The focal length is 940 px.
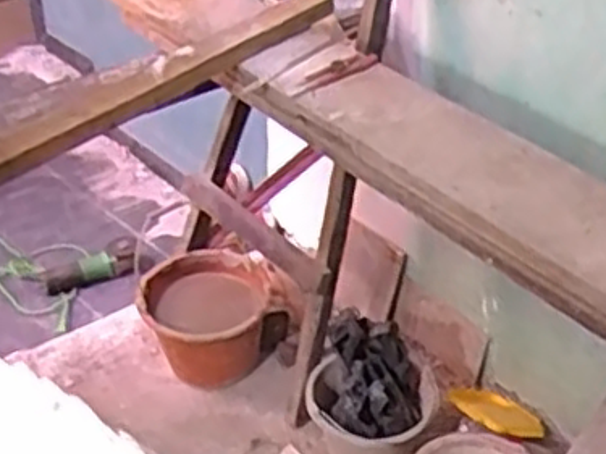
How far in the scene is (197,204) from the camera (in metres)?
2.128

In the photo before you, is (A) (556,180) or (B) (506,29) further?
(B) (506,29)

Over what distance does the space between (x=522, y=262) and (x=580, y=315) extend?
3.95 inches

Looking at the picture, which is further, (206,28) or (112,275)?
(112,275)

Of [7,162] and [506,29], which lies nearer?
[7,162]

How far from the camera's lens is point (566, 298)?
1070 mm

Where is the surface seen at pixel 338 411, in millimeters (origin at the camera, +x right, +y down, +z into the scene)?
(69, 346, 1761)

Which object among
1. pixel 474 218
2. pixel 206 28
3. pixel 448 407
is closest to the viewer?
pixel 474 218

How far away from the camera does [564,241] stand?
1.102 meters

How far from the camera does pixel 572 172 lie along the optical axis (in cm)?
123.2

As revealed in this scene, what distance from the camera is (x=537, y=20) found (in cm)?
152.9

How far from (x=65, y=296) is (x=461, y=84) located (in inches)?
53.75

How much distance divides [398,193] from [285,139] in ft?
3.636

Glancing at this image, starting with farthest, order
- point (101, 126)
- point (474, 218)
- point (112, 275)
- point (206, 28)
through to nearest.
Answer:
point (112, 275)
point (206, 28)
point (101, 126)
point (474, 218)

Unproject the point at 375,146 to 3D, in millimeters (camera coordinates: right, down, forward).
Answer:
(101, -111, 1287)

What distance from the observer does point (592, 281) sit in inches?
41.34

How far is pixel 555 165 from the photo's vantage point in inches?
48.92

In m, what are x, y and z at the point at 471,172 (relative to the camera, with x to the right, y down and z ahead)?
(0.223, -0.073, 1.222)

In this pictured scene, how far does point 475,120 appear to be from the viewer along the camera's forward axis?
1327mm

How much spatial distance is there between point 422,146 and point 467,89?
1.660 feet

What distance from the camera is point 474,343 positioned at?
2.002m

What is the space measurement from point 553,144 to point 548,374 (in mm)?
577
